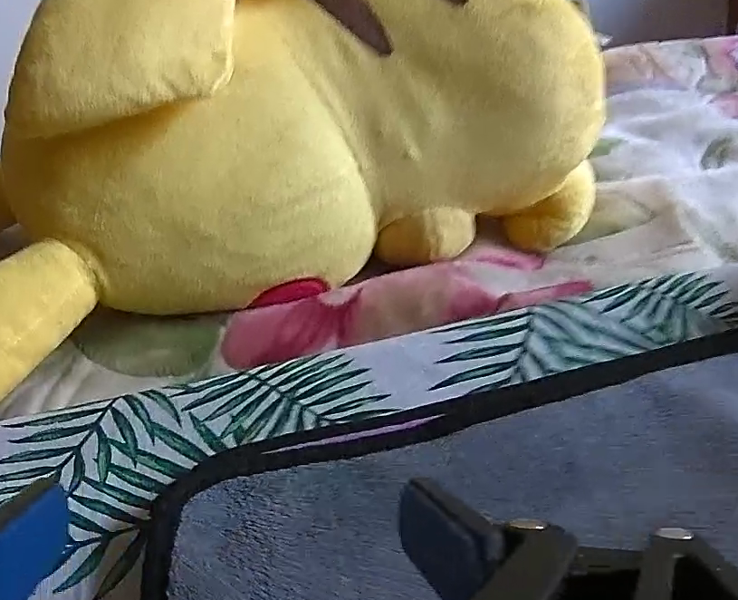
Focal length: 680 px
Question: Tell me how far into the scene the spot at pixel (354, 91) sits, measured from the camera. Answer in cm.
Answer: Approx. 35.6 cm.

Question: depth of the towel at (595, 495)
Answer in cm.
Answer: Approx. 20.6 cm.

Question: Distance of the spot at pixel (35, 53) from the lens, in cm?
Answer: Approx. 27.5 cm.

Question: Checking: how far is the big yellow plush toy at (287, 114) from the bed at (713, 159), in cm?
Answer: Approx. 39.1 cm.

